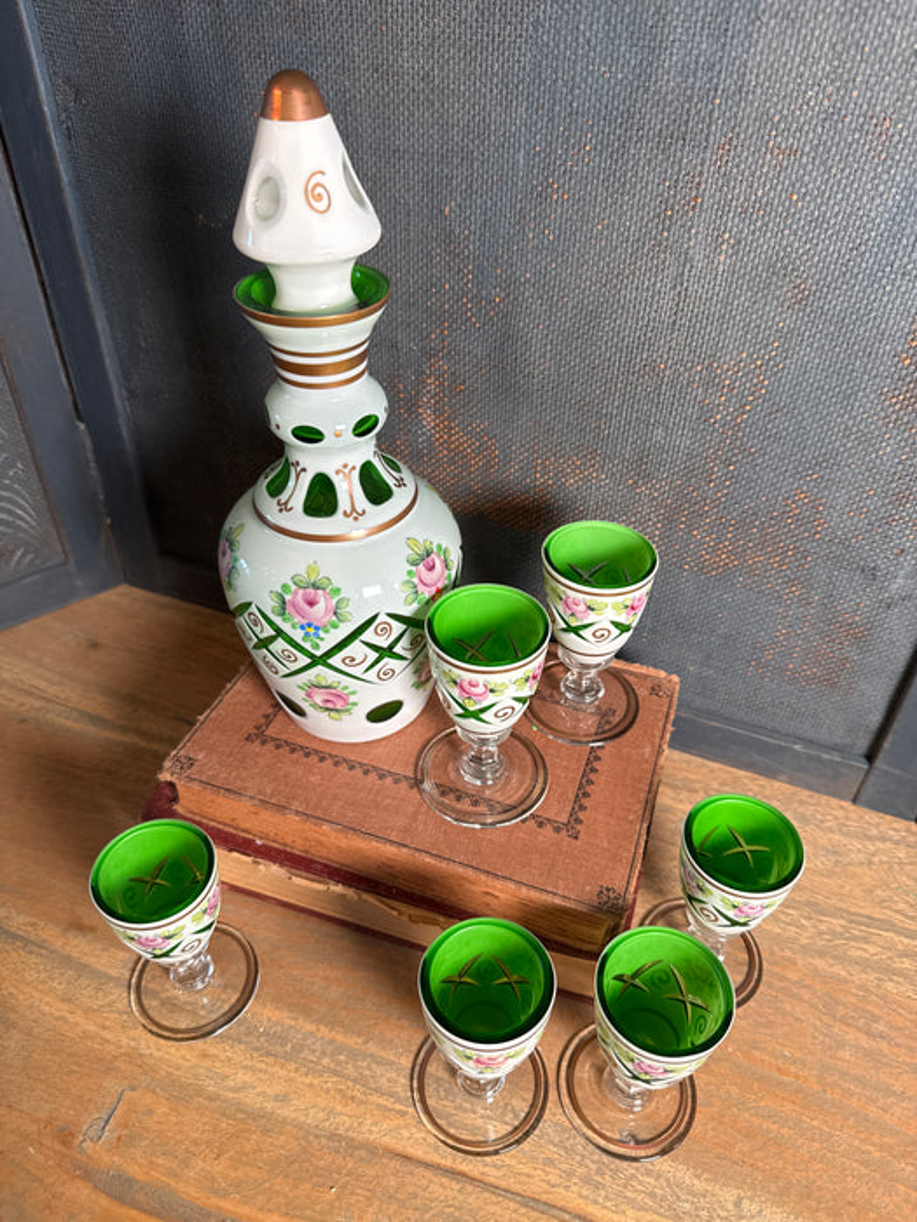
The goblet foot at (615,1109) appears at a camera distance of 443 millimeters.
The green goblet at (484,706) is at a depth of 438 millimeters.
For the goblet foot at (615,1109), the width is 51 millimeters.
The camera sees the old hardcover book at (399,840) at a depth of 462 millimeters.
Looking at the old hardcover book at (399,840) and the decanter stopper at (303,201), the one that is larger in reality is the old hardcover book.
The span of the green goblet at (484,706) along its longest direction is 91 millimeters.
